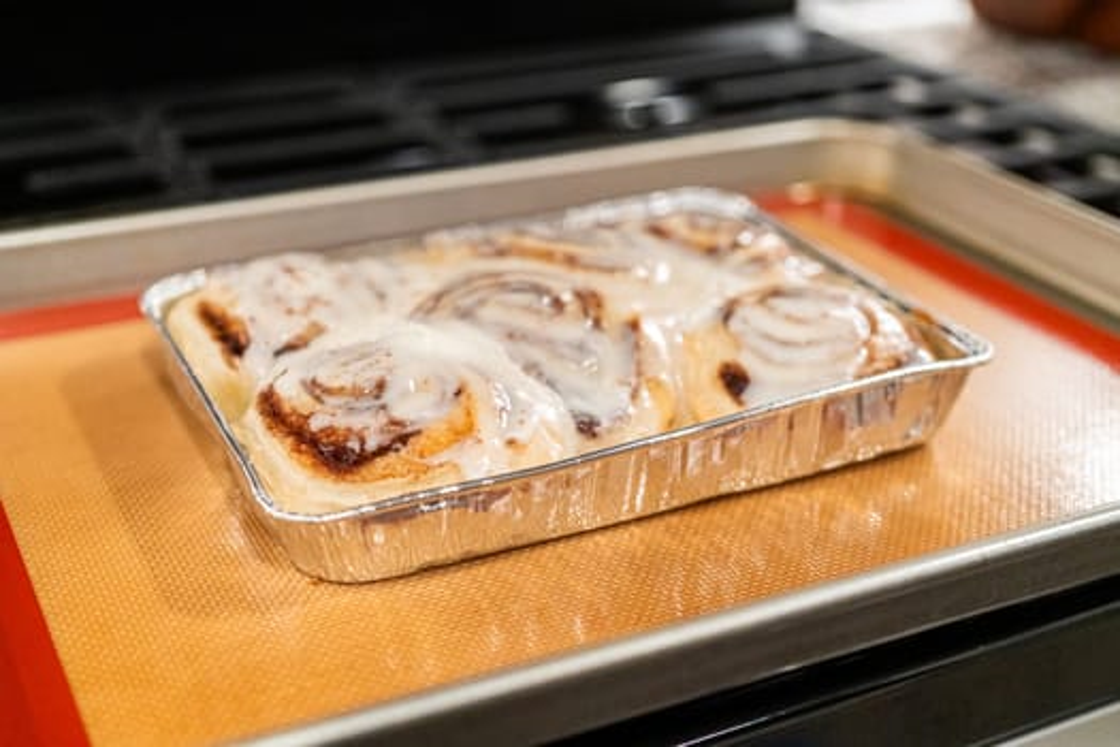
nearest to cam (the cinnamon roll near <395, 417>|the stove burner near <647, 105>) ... The cinnamon roll.
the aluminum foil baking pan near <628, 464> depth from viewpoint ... 26.6in.
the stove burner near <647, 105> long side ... 2.0in.
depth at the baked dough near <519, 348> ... 28.7in.
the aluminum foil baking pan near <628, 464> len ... 10.1in.
